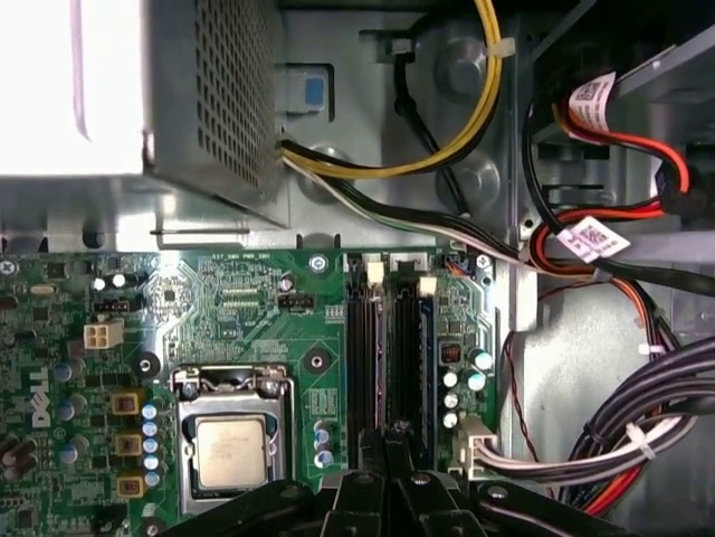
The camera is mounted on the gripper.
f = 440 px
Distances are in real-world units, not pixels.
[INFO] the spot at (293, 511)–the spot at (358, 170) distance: 4.6 inches.
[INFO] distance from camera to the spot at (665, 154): 4.9 inches.
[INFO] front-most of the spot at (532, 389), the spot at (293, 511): The spot at (293, 511).
